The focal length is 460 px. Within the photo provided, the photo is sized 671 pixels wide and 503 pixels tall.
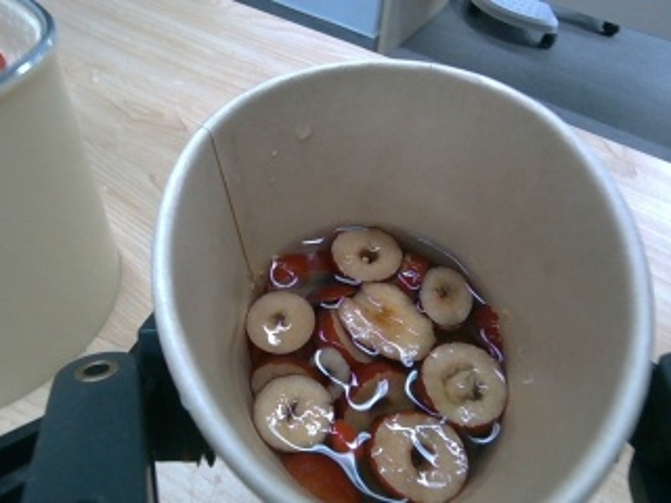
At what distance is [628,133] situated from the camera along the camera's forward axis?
1.408 metres

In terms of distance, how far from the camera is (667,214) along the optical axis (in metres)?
0.311

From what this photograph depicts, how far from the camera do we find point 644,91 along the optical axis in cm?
157.2

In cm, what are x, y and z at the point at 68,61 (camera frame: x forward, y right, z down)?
(36.9, -21.9, -15.5)

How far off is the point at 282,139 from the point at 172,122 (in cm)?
26.3

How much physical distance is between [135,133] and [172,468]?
9.08 inches

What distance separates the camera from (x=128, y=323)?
0.227 meters

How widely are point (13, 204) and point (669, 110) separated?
1883 mm

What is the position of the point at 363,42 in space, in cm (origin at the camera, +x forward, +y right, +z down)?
(154.4, 9.6, -70.9)

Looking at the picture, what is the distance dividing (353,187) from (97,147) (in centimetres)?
25.0

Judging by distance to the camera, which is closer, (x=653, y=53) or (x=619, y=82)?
(x=619, y=82)

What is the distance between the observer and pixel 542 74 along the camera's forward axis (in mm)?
1587

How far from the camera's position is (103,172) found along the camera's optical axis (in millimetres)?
292

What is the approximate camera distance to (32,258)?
16.5 centimetres

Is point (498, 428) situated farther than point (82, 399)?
Yes

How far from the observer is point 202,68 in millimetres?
379

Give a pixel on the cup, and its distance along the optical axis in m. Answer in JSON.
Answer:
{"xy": [414, 189], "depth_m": 0.128}

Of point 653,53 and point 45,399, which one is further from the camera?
point 653,53
